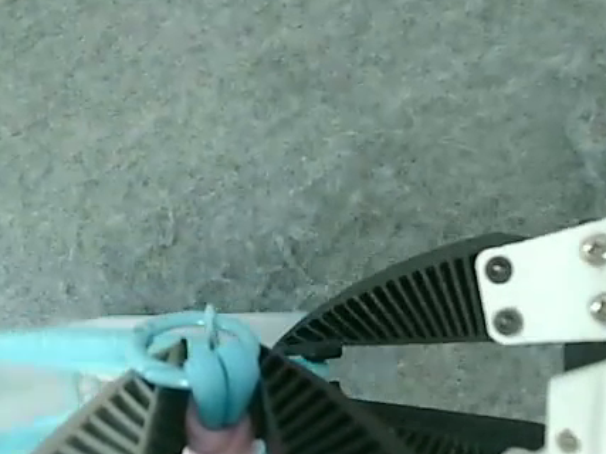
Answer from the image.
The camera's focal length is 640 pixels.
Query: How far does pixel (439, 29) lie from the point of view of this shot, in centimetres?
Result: 37.7
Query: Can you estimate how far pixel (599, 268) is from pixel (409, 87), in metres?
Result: 0.260
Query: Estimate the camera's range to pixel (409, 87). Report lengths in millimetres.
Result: 366
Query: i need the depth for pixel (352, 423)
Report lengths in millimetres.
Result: 98
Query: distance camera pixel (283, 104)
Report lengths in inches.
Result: 14.7
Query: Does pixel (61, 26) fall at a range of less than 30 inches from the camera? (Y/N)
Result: Y
